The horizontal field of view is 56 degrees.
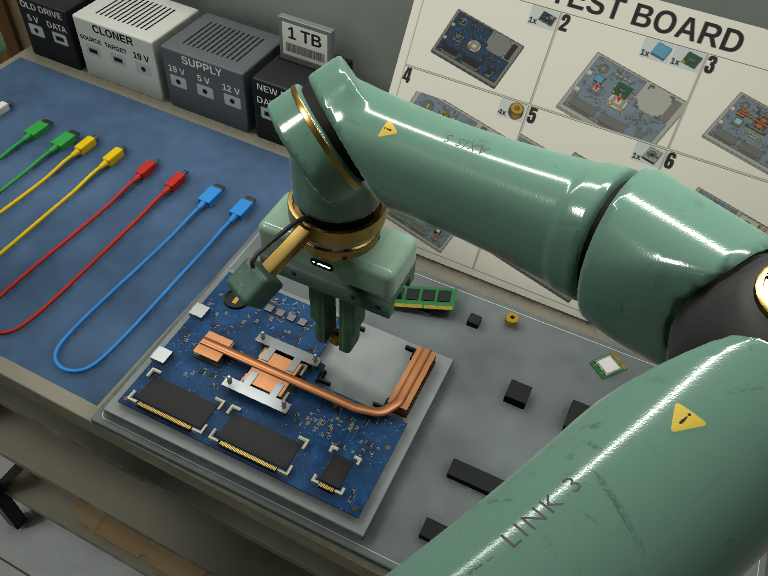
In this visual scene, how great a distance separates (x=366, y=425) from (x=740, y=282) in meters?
0.391

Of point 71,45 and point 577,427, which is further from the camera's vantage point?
point 71,45

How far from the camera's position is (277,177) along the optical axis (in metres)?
0.858

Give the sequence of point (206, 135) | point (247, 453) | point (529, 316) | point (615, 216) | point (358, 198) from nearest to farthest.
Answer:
point (615, 216), point (358, 198), point (247, 453), point (529, 316), point (206, 135)

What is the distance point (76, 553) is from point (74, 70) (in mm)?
880

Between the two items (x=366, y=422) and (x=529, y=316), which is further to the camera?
(x=529, y=316)

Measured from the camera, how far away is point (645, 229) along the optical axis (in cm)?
30.8

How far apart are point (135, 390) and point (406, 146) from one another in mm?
360

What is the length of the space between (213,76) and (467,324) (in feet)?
1.430

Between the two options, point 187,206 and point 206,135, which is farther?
point 206,135

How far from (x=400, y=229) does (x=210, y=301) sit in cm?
21.6

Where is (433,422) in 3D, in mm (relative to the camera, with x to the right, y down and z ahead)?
(44, 119, 641)

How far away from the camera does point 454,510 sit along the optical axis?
0.588 meters

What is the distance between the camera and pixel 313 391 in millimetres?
624

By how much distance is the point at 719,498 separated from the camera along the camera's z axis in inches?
9.14

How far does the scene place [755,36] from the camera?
2.036ft

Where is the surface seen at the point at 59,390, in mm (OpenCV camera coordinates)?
(-291, 92, 651)

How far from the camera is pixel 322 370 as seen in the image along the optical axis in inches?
25.73

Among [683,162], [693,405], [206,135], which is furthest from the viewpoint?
[206,135]

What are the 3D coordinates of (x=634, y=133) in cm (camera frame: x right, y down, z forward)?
(23.3, -14.3, 67.4)

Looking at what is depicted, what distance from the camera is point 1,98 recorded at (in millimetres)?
930

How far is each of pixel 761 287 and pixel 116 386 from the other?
553mm

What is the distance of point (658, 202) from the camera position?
31.4 centimetres
